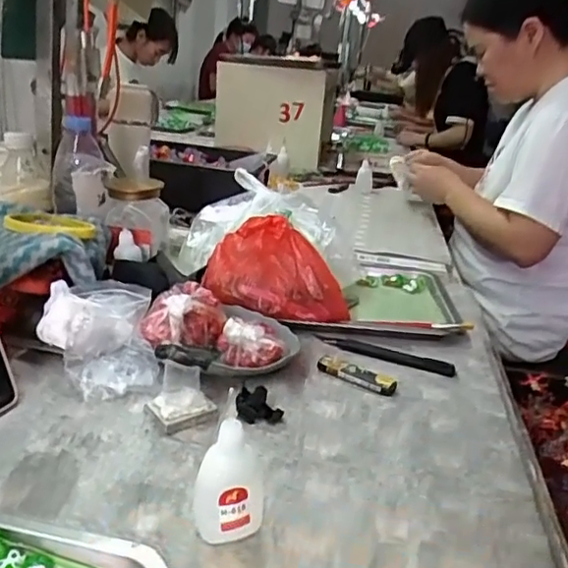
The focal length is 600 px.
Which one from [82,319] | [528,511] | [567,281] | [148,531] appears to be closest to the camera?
[148,531]

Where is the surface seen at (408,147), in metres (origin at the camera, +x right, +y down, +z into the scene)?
(0.452, -0.495, 2.168)

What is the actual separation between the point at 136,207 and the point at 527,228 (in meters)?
0.65

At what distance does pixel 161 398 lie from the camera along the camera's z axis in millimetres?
501

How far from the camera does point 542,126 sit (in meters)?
0.99

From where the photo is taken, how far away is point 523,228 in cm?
99.6

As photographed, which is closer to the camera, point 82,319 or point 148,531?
point 148,531

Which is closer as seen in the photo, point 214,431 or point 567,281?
point 214,431

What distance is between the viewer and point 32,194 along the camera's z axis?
2.335 ft

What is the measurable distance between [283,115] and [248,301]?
0.99 m

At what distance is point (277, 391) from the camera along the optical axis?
551 millimetres

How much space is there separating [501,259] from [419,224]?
6.43 inches

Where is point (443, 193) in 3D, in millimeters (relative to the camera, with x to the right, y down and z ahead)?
(304, -173, 1132)

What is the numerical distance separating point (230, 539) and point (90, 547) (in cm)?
8.5

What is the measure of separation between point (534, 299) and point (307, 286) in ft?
2.01

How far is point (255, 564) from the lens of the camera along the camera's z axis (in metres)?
0.36

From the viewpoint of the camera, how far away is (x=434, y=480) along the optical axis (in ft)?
1.47

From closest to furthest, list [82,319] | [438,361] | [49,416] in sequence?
1. [49,416]
2. [82,319]
3. [438,361]

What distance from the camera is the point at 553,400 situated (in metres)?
0.98

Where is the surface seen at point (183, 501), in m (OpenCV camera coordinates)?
(-0.069, 0.150, 0.410)

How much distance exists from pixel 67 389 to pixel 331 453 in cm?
23.6

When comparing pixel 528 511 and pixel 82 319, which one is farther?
pixel 82 319

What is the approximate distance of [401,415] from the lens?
20.80 inches
